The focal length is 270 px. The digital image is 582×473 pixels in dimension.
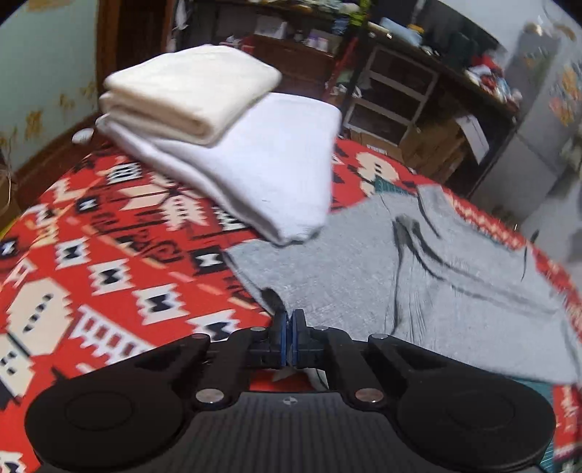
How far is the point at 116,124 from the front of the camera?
0.703 ft

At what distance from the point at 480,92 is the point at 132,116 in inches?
63.90

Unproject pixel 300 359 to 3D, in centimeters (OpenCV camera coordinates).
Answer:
(0.3, 4.2, 10.0)

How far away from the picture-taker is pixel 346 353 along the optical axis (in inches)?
3.28

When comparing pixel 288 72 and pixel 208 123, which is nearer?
pixel 208 123

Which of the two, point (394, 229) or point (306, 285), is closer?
point (306, 285)

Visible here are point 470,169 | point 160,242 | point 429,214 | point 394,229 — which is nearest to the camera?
point 160,242

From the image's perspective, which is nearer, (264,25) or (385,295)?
(385,295)

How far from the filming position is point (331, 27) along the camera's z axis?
3.642ft

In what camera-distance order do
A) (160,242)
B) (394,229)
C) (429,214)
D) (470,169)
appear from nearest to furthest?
(160,242) < (394,229) < (429,214) < (470,169)

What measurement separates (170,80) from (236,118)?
0.083 metres

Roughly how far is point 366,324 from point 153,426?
0.531 ft

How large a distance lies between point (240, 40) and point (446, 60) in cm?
126.6

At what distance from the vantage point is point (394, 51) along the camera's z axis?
1.246 m

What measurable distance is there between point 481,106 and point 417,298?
1.692 meters

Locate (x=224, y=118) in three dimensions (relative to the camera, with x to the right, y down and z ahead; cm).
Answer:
(-6.1, -12.2, 22.1)

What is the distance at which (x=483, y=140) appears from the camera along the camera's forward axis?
3.942 ft

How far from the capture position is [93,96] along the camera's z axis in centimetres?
94.9

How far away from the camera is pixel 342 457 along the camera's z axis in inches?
1.59

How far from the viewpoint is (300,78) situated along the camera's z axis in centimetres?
135.3

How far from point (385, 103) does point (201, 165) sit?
1.742 m

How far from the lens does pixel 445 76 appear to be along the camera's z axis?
48.71 inches

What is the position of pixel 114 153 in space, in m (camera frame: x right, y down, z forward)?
(-0.194, -0.108, 0.236)
